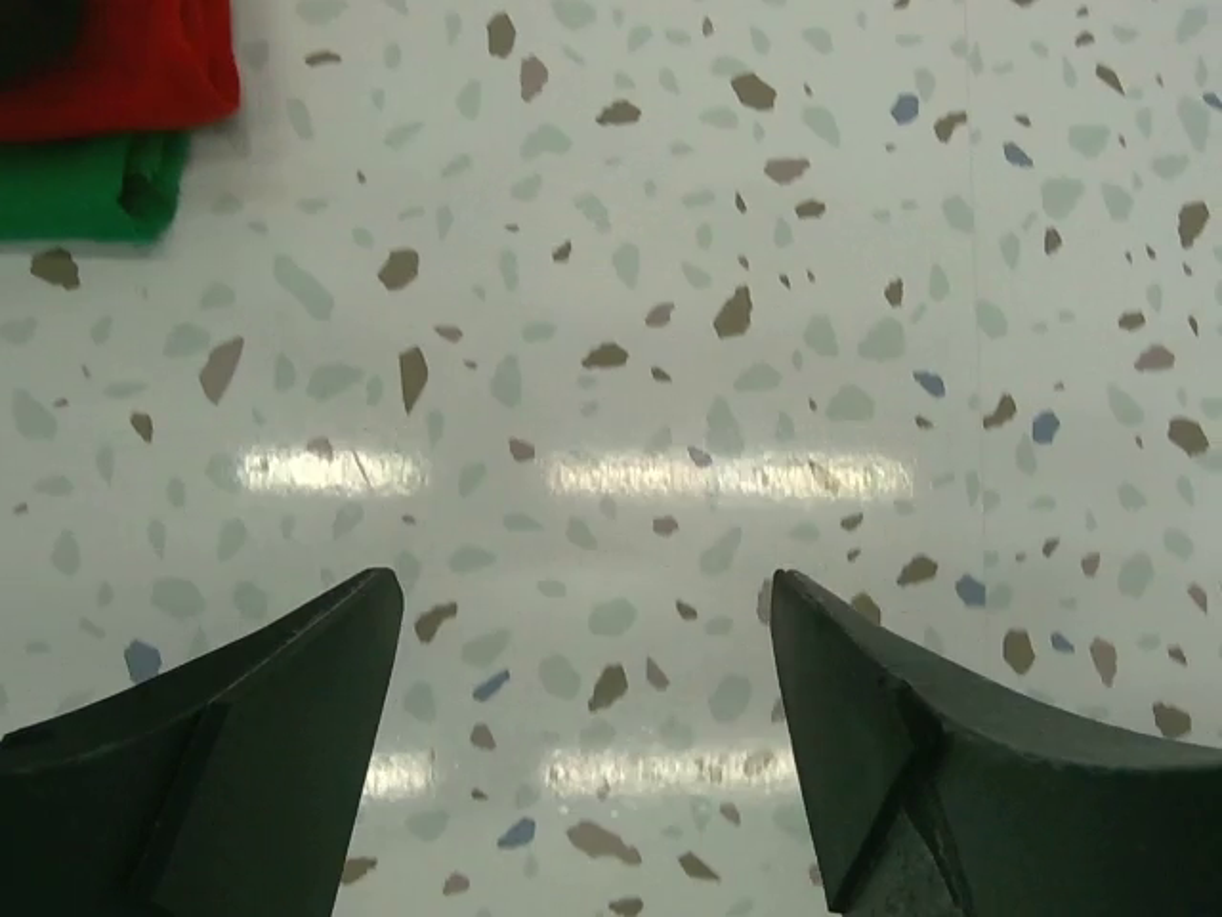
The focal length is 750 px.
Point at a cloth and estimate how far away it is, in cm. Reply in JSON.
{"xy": [104, 190], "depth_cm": 26.4}
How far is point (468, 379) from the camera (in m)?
0.301
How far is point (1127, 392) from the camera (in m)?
0.335
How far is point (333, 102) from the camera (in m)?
0.305
